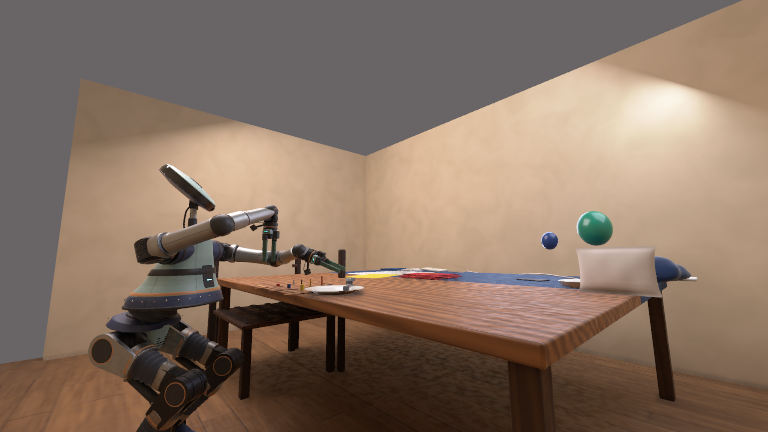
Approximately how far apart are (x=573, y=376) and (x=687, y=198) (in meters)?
1.616

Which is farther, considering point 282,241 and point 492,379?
point 282,241

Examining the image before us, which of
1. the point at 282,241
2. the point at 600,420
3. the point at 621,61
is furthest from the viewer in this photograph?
the point at 282,241

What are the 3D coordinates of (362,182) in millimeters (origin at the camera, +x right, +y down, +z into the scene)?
(-384, -598, 5283)

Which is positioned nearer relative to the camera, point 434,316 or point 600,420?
point 434,316

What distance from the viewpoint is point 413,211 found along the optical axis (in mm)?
4399

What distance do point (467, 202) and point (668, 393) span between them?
238.9cm

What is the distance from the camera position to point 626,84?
2.612 metres

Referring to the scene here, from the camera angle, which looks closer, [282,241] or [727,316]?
[727,316]

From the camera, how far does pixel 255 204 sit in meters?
4.001

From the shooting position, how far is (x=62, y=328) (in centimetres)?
272.6

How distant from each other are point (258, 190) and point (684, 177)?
4407 mm

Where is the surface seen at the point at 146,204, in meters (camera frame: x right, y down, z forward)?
(-2.589, -0.125, 3.228)

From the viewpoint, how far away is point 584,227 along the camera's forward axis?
2.159 m

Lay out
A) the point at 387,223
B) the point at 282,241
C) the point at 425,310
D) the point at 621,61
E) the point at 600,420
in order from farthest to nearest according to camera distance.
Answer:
1. the point at 387,223
2. the point at 282,241
3. the point at 621,61
4. the point at 600,420
5. the point at 425,310

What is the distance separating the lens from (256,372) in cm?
231.4

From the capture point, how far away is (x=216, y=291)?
1.410m

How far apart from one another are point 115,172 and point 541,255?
14.728 ft

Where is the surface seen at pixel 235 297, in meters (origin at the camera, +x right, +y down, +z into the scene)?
(-1.864, 1.023, 3.716)

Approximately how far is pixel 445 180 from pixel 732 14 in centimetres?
270.9

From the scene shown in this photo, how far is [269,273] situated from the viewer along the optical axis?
4027mm

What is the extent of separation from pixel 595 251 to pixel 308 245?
3.771 metres

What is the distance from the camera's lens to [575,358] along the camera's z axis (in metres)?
2.550
